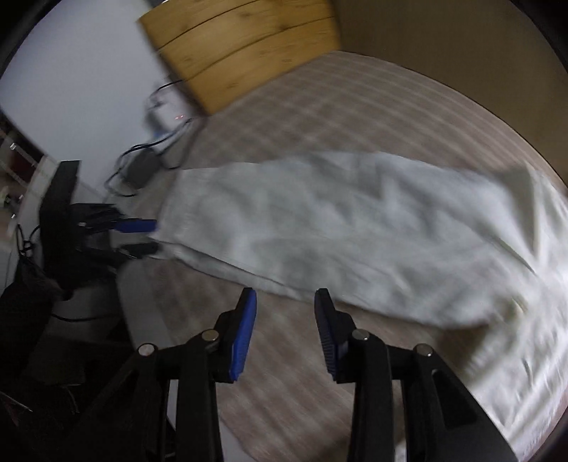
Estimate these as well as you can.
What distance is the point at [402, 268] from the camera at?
15 centimetres.

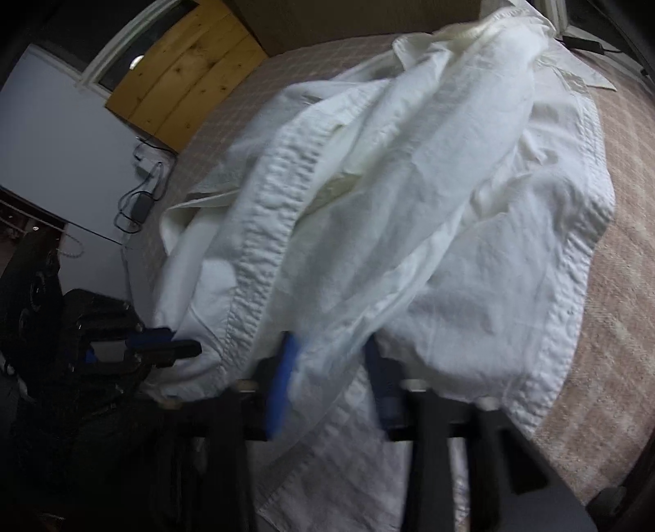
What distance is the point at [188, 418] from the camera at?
6 centimetres.

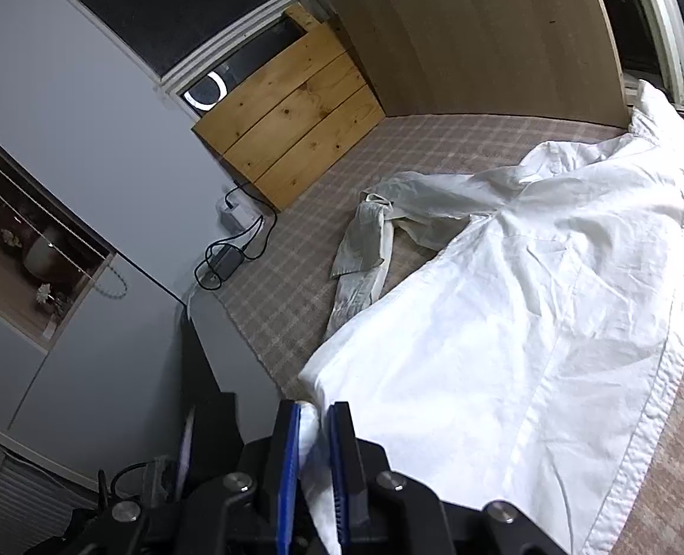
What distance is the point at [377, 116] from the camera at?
77 centimetres.

